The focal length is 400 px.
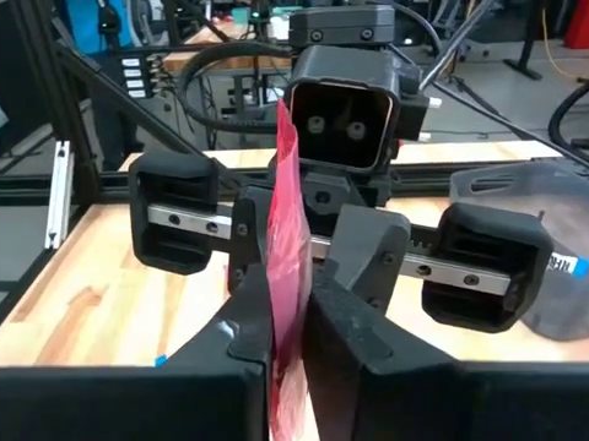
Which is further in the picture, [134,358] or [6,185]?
[6,185]

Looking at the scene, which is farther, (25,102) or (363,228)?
(25,102)

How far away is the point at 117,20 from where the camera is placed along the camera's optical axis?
5.075 ft

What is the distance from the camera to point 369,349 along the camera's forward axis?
0.065 m

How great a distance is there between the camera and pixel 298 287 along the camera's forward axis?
8.7 cm

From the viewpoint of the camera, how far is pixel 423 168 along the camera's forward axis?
0.626 metres

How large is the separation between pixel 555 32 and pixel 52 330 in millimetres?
5433

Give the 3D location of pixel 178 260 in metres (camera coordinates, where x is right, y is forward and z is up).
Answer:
(-0.061, 0.206, -0.021)

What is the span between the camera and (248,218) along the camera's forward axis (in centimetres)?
17.1

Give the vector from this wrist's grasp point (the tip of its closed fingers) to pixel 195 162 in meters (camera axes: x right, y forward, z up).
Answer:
(-0.046, 0.076, 0.046)

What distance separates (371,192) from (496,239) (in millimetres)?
55

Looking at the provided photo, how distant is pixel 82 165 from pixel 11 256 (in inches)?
67.52

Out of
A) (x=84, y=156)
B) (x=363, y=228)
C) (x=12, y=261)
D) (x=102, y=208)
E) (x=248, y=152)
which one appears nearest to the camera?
(x=363, y=228)

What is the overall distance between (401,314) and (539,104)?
3.432 m

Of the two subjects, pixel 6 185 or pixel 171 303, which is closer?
pixel 171 303

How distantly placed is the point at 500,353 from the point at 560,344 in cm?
5.7

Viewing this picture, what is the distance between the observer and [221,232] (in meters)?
0.192

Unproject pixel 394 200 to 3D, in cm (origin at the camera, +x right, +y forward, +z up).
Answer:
(14.2, 59.2, 2.9)

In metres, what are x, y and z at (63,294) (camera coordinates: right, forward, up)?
(-0.262, 0.430, -0.084)

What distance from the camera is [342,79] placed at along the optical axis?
0.544ft

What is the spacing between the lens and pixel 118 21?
1.552m

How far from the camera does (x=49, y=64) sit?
47.7 cm

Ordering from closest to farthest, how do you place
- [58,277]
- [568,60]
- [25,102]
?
1. [58,277]
2. [25,102]
3. [568,60]

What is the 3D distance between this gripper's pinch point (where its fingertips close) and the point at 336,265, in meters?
0.048

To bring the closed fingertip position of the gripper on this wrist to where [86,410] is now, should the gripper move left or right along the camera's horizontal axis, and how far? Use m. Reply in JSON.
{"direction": "left", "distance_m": 0.018}

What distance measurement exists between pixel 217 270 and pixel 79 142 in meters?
0.281

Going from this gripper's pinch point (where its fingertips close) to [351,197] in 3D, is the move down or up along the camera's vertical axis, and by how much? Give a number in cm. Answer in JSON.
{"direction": "up", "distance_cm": 2.8}
